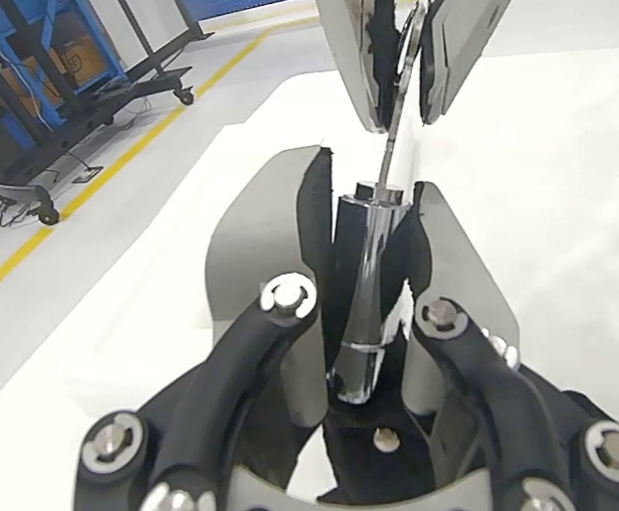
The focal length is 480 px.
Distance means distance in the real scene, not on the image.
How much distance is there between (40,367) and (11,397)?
0.090ft

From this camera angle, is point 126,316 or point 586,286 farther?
point 126,316

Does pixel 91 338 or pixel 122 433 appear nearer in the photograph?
pixel 122 433

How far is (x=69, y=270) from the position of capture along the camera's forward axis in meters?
1.736

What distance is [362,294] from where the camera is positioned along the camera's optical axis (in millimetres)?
116

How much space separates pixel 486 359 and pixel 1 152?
7.952 feet

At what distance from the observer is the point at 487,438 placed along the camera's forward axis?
0.250 feet

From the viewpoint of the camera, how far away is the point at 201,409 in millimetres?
80

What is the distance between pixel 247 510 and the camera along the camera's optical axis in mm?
67

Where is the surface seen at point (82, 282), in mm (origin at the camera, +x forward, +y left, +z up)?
(1652, 733, -83)

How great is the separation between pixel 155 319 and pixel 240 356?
0.277 metres

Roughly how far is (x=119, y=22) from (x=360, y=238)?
11.560 ft

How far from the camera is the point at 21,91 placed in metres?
2.516

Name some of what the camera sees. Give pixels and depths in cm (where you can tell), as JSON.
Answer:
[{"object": "chrome lock cylinder", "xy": [369, 299], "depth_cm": 11.5}, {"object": "key blade", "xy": [389, 153]}]

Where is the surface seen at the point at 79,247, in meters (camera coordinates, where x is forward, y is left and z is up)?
(1.827, 0.828, 0.030)

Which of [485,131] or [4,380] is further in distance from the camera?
[4,380]

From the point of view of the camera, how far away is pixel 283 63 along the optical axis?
2.593 metres

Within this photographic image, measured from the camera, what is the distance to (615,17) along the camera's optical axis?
1739 millimetres
